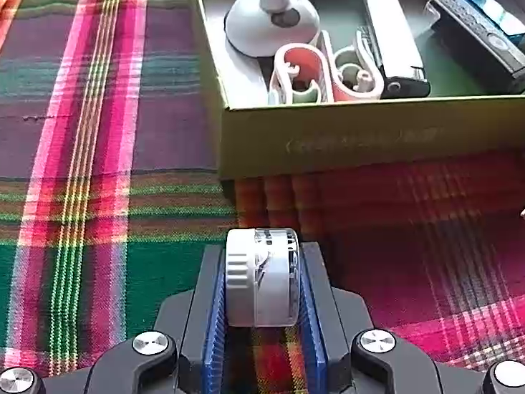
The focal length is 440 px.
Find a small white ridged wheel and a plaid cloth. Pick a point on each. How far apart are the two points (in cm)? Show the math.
Small white ridged wheel: pixel (263, 258), depth: about 11.0 cm
Plaid cloth: pixel (13, 198), depth: about 14.3 cm
Gap in the image plane: about 9.1 cm
Depth gap = 14.3 - 11.0 = 3.3 cm
Distance = sqrt(gap in the image plane^2 + depth gap^2) = sqrt(9.1^2 + 3.3^2) = 9.7 cm
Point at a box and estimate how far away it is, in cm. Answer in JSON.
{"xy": [259, 139], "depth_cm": 14.2}
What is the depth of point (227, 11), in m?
0.223
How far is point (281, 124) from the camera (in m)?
0.138
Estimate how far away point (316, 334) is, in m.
0.084
